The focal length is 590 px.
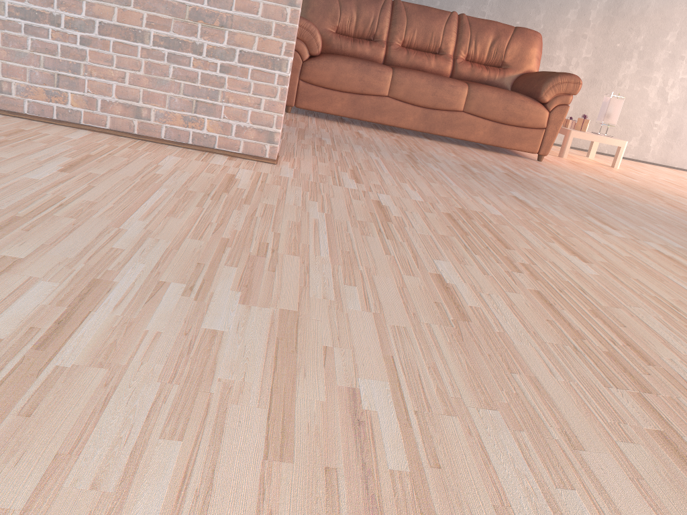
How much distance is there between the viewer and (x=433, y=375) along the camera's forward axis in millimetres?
1018

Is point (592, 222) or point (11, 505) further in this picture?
point (592, 222)

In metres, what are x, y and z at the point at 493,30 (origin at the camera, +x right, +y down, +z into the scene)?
(1.23, -1.86, 4.87)

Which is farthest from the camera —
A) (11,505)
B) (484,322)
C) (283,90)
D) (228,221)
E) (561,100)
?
(561,100)

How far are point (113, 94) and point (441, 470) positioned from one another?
2060 millimetres

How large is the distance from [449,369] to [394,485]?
1.15 feet

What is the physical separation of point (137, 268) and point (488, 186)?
7.02 ft

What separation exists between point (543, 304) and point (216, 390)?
92 centimetres

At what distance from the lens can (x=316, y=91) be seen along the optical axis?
4199 mm

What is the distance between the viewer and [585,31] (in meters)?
5.84

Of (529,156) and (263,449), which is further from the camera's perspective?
(529,156)

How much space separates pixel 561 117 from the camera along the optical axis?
14.3 ft

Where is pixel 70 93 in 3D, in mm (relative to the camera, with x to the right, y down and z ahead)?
(-1057, -636, 2306)

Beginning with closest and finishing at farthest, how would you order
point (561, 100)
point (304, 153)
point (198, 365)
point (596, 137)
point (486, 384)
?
1. point (198, 365)
2. point (486, 384)
3. point (304, 153)
4. point (561, 100)
5. point (596, 137)

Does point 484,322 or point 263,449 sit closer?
point 263,449

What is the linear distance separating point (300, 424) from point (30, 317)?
0.47 m

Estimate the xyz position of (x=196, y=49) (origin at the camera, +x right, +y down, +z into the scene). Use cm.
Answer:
(-56, -80, 228)

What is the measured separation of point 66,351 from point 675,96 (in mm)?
6719

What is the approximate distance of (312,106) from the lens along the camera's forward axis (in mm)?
4231

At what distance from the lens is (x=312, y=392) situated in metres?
0.89

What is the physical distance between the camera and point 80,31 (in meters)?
2.23

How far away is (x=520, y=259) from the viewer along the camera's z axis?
1.81 meters

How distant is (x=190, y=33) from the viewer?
2.26 m
